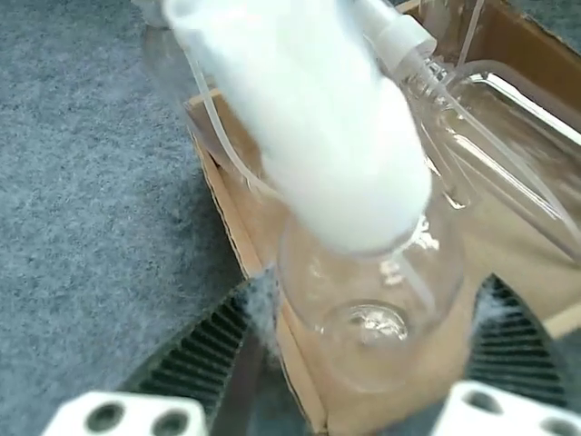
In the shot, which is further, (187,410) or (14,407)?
(14,407)

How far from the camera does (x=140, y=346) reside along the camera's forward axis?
17.8 centimetres

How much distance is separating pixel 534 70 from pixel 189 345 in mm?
185

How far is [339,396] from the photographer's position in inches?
6.06

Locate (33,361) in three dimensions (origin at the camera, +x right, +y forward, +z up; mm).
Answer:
(-114, 182, -64)

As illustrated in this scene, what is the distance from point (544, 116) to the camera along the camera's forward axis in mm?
187

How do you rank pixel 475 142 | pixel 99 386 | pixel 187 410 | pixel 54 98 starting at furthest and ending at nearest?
pixel 54 98 → pixel 475 142 → pixel 99 386 → pixel 187 410

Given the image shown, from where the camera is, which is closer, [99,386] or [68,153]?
[99,386]

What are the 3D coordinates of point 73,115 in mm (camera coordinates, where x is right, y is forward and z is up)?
(-135, 258, 63)

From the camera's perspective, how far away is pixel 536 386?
0.083 meters

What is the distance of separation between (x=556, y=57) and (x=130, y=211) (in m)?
0.208

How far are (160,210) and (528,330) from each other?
0.171 metres

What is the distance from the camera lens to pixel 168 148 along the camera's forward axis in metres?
0.231

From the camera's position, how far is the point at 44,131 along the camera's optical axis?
0.838ft

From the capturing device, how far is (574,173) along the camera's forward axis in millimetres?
180

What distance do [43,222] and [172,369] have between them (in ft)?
0.557

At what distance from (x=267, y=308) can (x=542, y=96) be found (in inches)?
6.25

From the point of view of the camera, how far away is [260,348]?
0.113 metres

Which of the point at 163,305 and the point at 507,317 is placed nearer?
the point at 507,317

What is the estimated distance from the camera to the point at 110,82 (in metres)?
0.267

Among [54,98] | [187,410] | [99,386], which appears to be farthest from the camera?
[54,98]

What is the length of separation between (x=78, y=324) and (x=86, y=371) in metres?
0.023

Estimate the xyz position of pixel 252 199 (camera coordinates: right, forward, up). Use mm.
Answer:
(-19, 204, 9)
